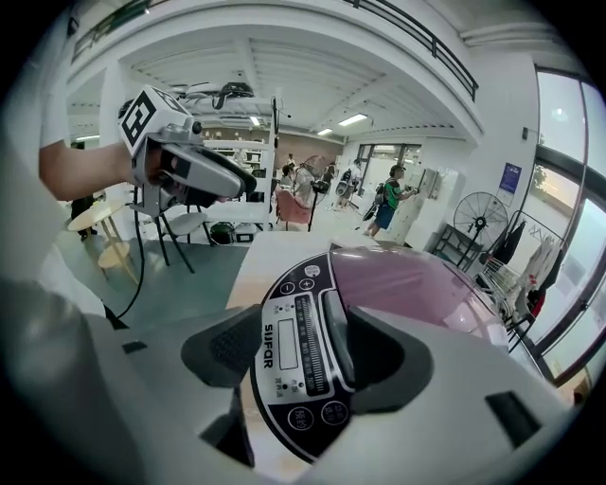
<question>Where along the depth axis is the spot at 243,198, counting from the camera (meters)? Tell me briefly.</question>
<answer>The spot at 243,198 is at a depth of 2.26 metres.</answer>
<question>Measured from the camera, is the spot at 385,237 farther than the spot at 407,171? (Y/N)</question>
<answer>Y</answer>
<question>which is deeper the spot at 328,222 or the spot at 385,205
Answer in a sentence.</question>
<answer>Of the spot at 328,222 and the spot at 385,205, the camera is farther from the spot at 328,222.</answer>
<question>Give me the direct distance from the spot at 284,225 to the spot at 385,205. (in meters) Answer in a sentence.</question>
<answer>Between the spot at 284,225 and the spot at 385,205, the distance is 2.08 metres.</answer>
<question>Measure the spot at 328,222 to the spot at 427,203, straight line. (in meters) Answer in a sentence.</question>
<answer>The 3D distance between the spot at 328,222 and the spot at 427,203 comes to 2.20 metres.</answer>
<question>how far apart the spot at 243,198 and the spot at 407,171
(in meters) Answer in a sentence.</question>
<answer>Measured in 3D, the distance from the spot at 243,198 to the spot at 407,171 is 3.42 metres.</answer>
